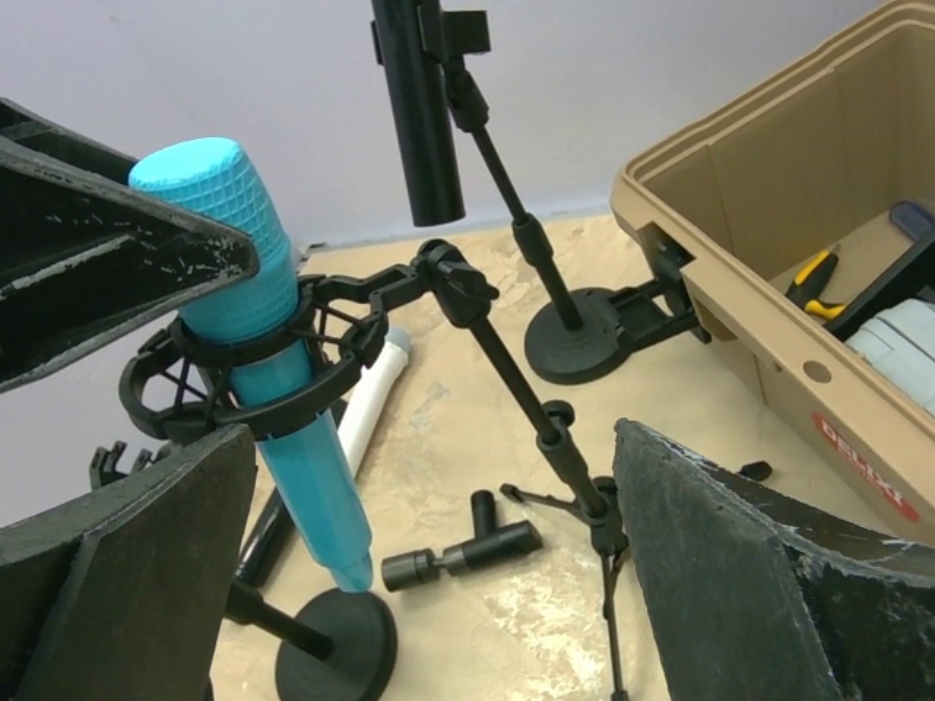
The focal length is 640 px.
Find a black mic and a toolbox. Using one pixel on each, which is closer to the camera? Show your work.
Black mic: pixel (412, 69), depth ≈ 38.3 cm
Toolbox: pixel (877, 127), depth ≈ 45.9 cm
Compare the depths: 38.3 < 45.9
Closer to the camera: black mic
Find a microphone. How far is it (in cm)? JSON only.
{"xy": [197, 174], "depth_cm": 18.7}
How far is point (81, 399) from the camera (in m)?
0.767
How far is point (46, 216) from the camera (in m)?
0.160
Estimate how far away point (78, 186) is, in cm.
16.0
